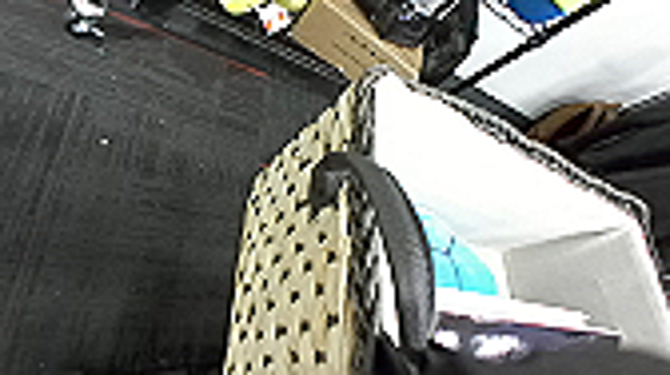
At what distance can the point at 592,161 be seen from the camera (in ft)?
4.71

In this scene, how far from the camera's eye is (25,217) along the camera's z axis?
2.194 ft

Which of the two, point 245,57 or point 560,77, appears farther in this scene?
point 560,77

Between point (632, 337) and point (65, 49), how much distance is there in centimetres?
109.7

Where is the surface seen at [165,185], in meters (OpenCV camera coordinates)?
(-0.384, -0.028, 0.832)

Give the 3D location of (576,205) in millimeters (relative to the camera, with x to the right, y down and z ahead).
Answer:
(260, 8, 376)

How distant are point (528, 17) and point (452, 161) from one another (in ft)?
2.04

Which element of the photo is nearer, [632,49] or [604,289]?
[604,289]

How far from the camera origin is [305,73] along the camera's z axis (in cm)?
118.8

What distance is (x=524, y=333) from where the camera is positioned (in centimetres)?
32.5

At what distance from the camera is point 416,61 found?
94.1cm

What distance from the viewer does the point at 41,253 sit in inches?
26.26

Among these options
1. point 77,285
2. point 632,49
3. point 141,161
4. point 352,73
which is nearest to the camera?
point 77,285

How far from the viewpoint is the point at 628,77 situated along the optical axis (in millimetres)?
1567

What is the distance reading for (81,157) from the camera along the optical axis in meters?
0.75

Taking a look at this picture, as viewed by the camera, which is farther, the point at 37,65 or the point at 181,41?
the point at 181,41

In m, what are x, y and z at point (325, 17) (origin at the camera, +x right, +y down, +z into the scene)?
(-0.013, -0.421, 0.836)

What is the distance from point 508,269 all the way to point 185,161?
0.74 meters

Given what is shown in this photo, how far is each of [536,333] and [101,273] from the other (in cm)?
75.4

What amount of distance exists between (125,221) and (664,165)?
1.70 m

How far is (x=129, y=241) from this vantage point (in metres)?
0.76

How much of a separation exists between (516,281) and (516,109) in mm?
1608

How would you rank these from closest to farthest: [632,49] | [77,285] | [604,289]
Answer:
[604,289] → [77,285] → [632,49]
